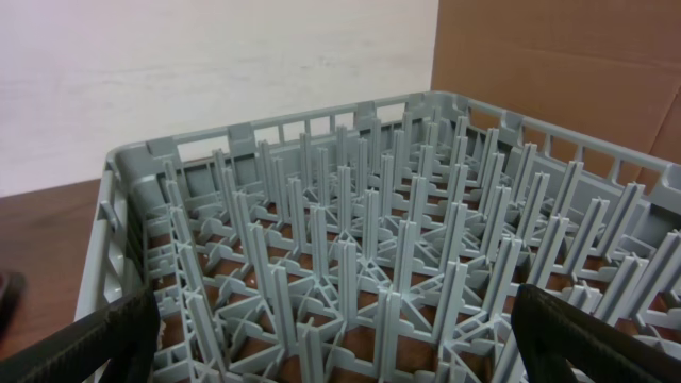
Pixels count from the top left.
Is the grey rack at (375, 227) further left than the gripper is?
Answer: No
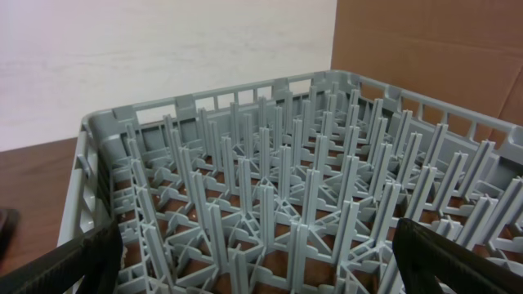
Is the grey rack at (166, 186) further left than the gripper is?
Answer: Yes
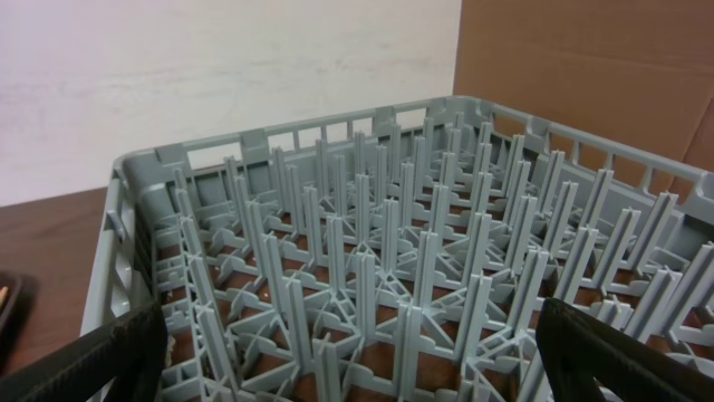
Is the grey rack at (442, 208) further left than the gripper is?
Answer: No
